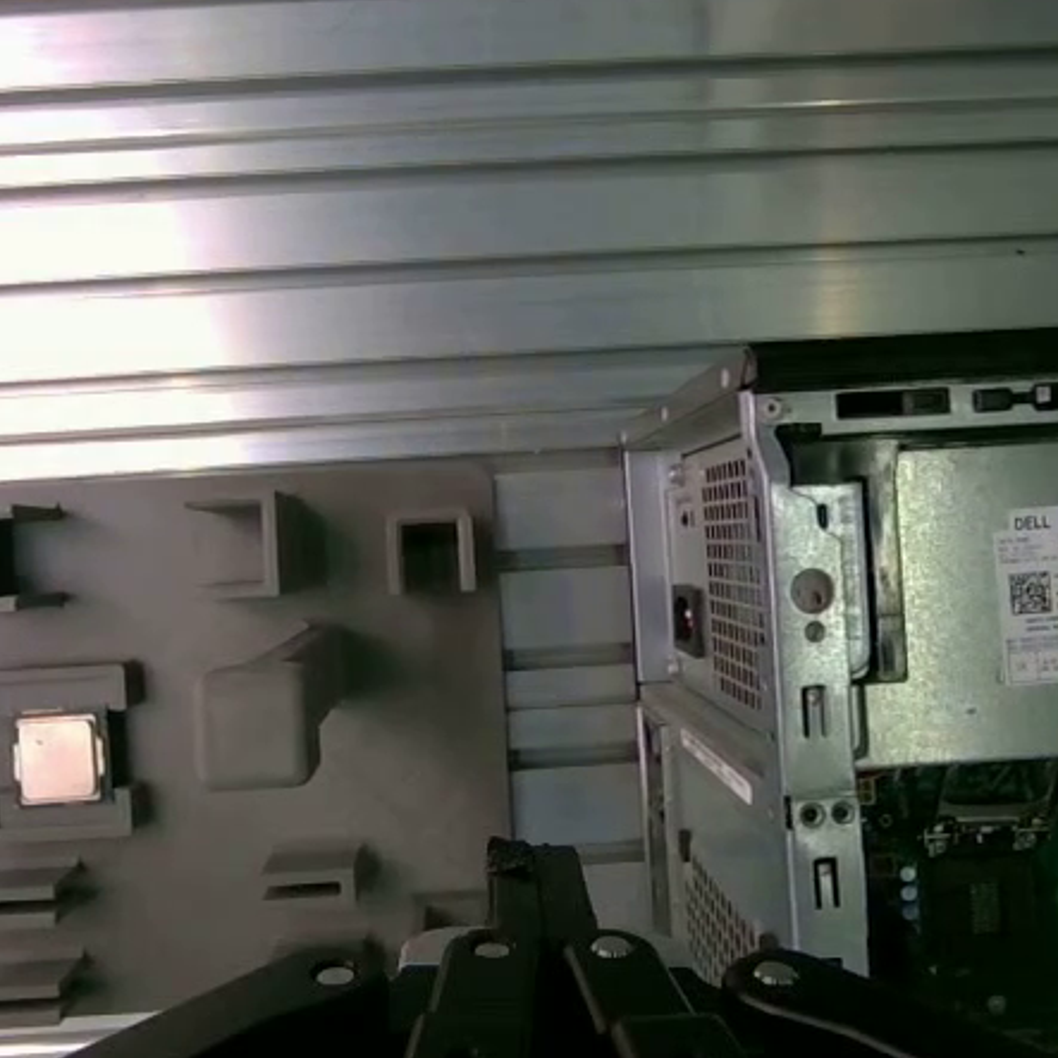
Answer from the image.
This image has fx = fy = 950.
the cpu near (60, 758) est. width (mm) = 35
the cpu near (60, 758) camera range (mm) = 356
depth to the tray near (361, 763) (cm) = 37.2
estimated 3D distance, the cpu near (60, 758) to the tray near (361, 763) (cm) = 11.4
